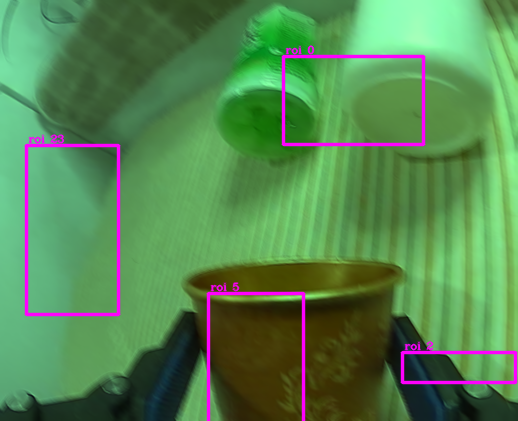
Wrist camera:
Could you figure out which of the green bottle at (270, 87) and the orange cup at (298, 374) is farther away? the green bottle
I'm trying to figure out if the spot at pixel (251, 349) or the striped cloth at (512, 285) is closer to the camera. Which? the spot at pixel (251, 349)
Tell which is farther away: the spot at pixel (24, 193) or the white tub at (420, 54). the spot at pixel (24, 193)
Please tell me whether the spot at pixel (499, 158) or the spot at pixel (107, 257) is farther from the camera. the spot at pixel (107, 257)
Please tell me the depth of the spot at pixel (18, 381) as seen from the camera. roughly 39.9 cm
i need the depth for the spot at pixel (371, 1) roughly 14.0 cm
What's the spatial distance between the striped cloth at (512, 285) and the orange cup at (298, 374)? roughly 9.6 cm
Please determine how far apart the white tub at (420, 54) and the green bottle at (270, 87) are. roughly 9.5 cm
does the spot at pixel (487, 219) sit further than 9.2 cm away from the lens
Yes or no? yes
